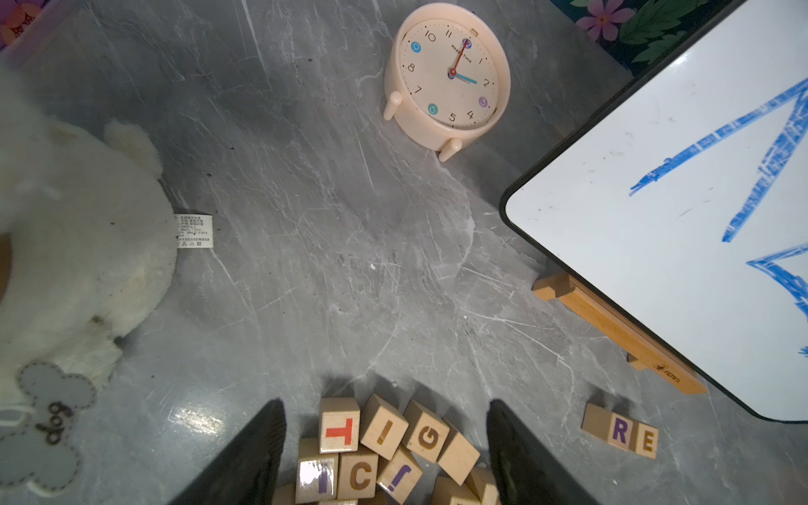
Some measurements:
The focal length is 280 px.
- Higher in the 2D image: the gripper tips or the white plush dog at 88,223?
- The white plush dog at 88,223.
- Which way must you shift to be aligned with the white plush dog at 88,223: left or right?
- Left.
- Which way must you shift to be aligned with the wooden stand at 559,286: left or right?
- Right.
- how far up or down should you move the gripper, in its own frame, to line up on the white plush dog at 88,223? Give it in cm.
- 3.9 centimetres up.
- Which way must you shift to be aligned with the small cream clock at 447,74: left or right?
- Right.
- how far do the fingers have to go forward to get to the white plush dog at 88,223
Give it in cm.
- Approximately 6.5 centimetres.
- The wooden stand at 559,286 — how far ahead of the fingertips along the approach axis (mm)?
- Approximately 167 millimetres.
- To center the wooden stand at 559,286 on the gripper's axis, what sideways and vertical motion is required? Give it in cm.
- 16.3 centimetres right and 6.1 centimetres down.
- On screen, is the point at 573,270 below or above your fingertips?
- Above.
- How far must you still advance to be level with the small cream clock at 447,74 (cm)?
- Approximately 25.6 centimetres.
